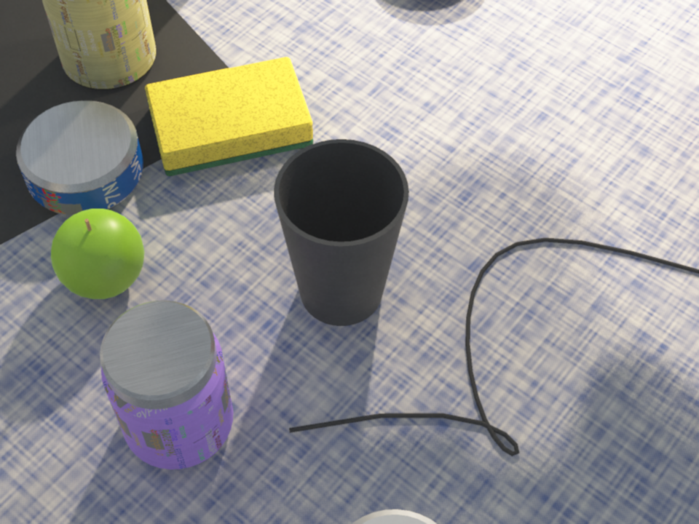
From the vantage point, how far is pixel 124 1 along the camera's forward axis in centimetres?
75.7

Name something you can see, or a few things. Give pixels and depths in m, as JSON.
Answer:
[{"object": "cup", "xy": [340, 210], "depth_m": 0.694}, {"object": "can", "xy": [80, 157], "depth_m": 0.737}]

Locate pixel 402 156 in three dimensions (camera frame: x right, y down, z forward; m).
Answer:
(0.039, -0.079, 0.786)

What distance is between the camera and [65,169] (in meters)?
0.73

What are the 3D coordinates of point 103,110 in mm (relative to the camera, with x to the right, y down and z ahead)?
(-178, -109, 761)

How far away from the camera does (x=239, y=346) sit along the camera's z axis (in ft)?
2.28

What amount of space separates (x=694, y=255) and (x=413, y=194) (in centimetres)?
20.2

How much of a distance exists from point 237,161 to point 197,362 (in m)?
0.24

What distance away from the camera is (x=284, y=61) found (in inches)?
31.60

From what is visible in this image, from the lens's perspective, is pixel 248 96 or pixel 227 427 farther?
pixel 248 96

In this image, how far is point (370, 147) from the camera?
646 mm

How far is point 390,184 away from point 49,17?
0.30 meters

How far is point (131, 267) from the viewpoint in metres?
0.69

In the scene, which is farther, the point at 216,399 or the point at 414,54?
the point at 414,54

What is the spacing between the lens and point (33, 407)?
669 millimetres

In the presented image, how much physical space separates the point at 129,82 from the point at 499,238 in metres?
0.31

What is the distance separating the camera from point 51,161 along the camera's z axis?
0.73 meters

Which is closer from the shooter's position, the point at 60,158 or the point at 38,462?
the point at 38,462
